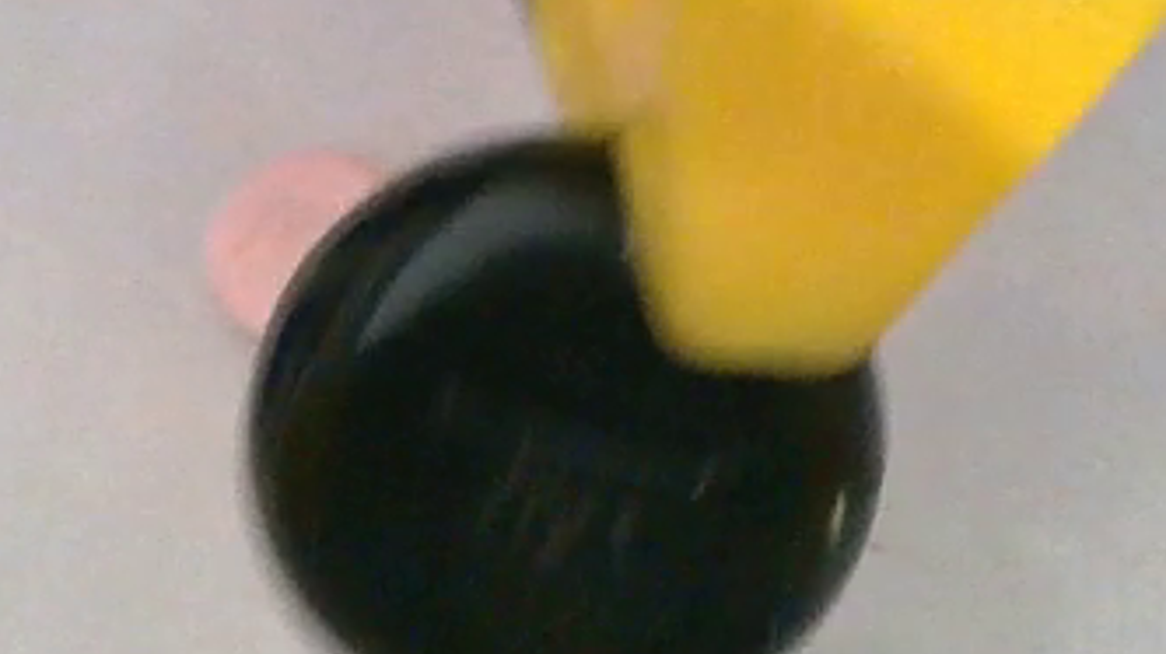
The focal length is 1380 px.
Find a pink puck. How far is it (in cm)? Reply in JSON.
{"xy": [292, 197], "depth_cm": 32.6}
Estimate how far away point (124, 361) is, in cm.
33.9
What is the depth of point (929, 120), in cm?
8.4
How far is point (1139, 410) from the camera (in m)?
0.27
